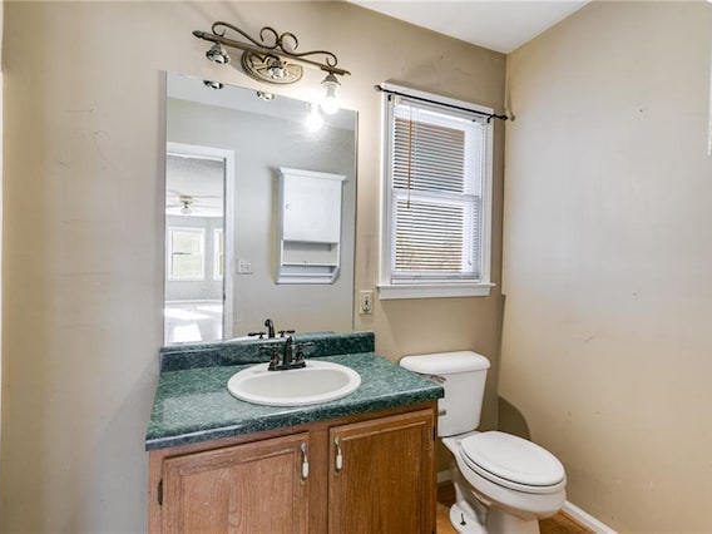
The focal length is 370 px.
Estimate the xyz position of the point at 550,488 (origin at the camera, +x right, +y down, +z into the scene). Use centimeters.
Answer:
(74, 84, 139)

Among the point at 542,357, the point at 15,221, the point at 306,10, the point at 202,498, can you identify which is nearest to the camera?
the point at 202,498

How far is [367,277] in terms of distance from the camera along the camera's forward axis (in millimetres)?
1858

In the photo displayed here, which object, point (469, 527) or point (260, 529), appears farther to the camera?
point (469, 527)

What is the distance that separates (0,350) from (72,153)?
2.39 ft

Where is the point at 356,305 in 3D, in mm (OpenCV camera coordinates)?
(3, 192, 1830)

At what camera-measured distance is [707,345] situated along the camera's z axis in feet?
4.50

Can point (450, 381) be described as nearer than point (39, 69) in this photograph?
No

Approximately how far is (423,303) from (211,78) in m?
1.47

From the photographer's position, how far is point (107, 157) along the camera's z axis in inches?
54.0

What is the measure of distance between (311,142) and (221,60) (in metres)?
0.48

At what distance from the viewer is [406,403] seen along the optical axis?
1.27 m

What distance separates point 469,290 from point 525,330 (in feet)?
1.25

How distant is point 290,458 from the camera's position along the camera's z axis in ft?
3.65

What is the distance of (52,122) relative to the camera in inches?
51.1

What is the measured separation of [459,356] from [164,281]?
148 centimetres

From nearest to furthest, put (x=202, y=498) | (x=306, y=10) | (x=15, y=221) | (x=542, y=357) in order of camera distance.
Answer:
(x=202, y=498)
(x=15, y=221)
(x=306, y=10)
(x=542, y=357)

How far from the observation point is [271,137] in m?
1.64

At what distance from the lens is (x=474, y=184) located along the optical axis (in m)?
2.17

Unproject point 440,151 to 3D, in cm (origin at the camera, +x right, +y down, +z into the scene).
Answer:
(48, -65, 207)

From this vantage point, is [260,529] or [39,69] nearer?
[260,529]

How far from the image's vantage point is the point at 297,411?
1.11 m

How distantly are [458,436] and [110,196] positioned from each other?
1.93m
